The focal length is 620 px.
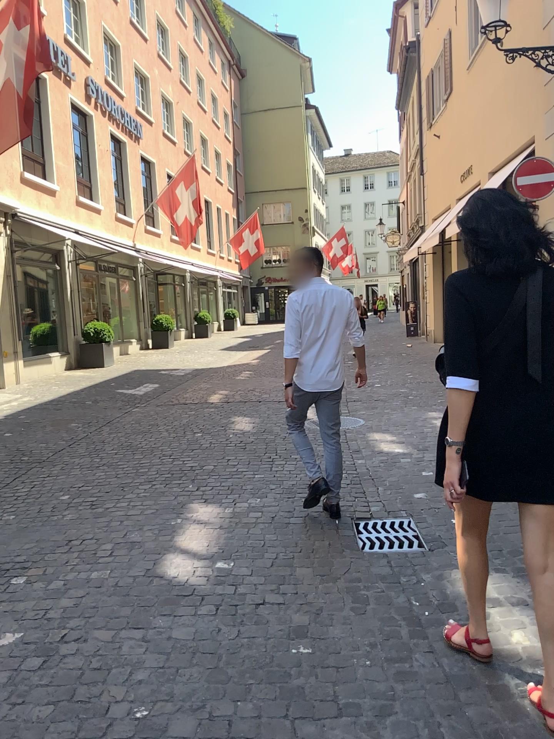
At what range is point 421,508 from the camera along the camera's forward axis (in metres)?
4.18

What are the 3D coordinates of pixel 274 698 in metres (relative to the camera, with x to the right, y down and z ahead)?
(-0.01, 1.14, 2.13)

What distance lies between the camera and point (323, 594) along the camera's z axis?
115 inches

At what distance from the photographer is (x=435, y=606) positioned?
9.15ft

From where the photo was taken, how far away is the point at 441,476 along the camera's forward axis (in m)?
2.12

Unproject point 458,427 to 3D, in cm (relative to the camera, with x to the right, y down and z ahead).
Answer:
(57, 19, 194)

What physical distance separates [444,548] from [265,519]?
3.71 feet

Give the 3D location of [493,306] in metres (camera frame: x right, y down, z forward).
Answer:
(0.66, -0.19, 1.90)

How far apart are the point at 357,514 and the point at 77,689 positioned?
7.38 feet

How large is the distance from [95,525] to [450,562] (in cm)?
221

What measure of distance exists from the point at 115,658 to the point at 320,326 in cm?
217

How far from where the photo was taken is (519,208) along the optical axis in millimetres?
1945

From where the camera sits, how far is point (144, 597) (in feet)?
9.53

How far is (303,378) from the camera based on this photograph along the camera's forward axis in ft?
12.6

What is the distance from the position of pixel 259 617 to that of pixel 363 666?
0.55 m

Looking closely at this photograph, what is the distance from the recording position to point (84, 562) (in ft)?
11.1

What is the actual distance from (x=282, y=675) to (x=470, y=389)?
126 cm

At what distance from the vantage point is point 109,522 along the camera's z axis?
4008 mm
